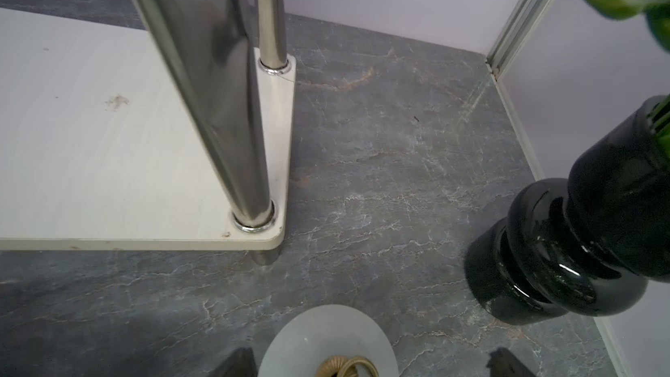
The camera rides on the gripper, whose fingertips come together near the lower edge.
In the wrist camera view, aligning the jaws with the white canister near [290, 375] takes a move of 42 mm left and 46 mm down.
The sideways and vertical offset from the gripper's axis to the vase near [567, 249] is 139 mm right and 21 mm down.
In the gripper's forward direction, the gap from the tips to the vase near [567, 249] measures 100 mm.
